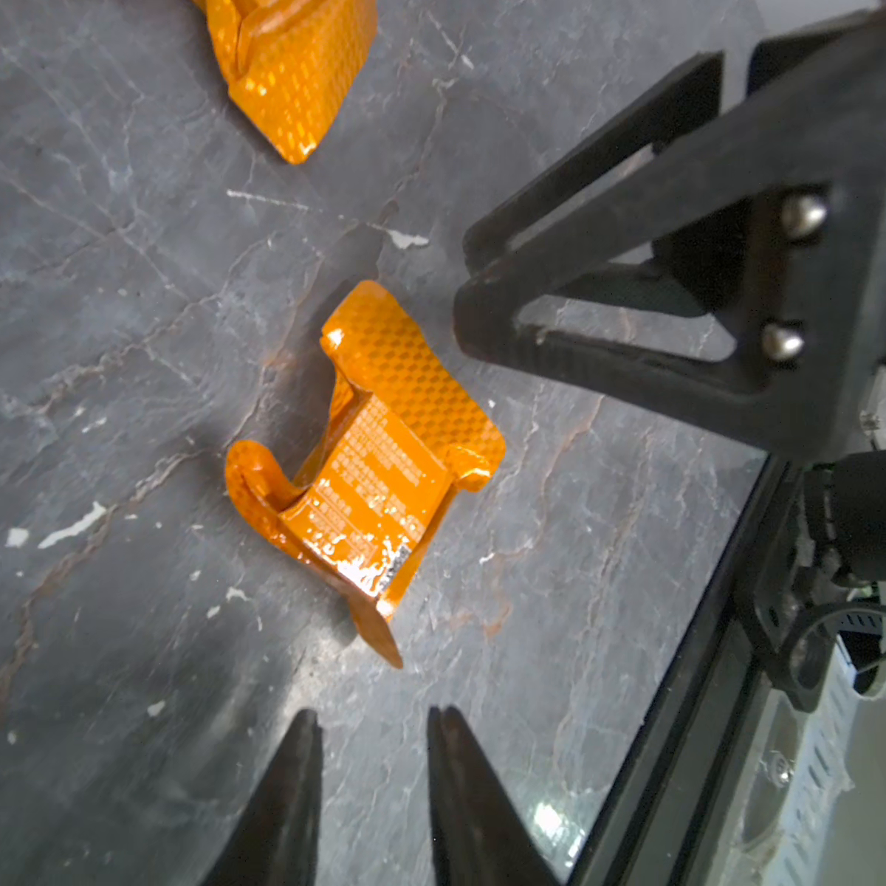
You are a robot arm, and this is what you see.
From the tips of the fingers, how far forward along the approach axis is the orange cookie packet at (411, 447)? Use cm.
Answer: 5.5 cm
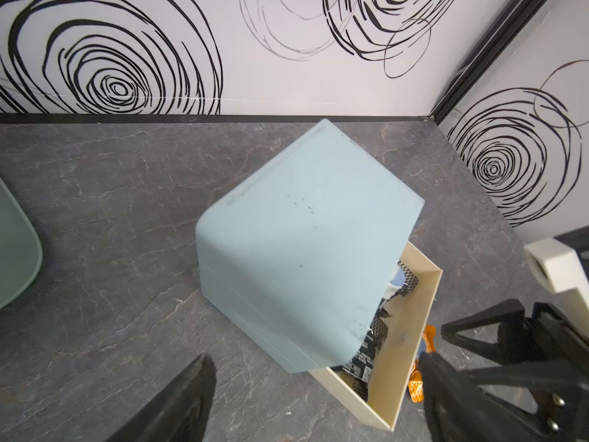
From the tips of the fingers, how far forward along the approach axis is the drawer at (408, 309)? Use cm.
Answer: 15.1 cm
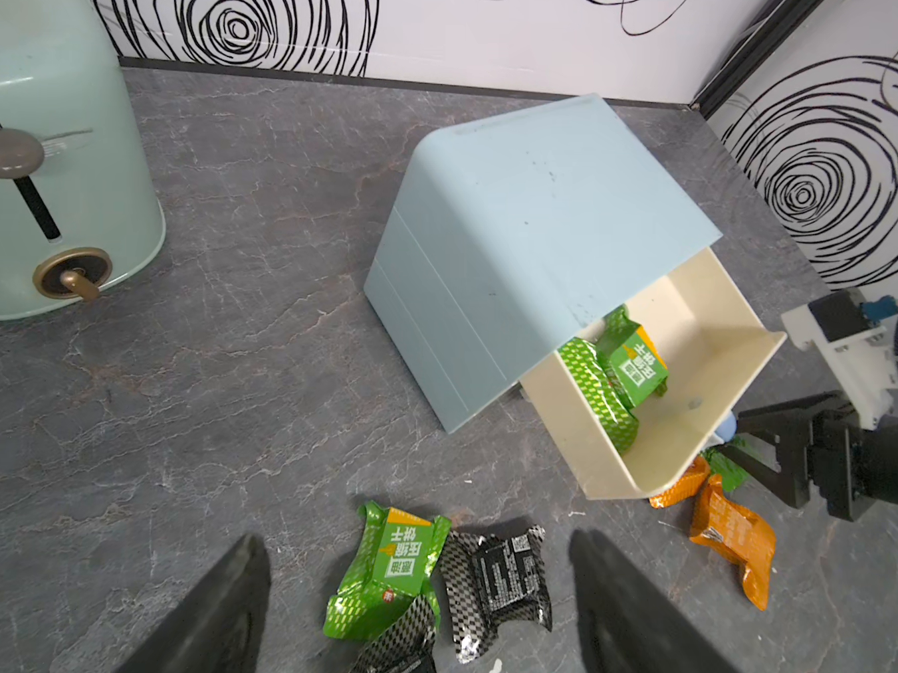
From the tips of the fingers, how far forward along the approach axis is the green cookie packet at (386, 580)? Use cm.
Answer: 10.2 cm
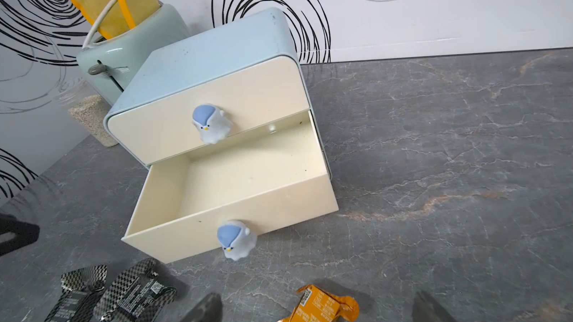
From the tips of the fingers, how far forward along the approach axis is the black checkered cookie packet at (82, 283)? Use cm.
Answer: 13.2 cm
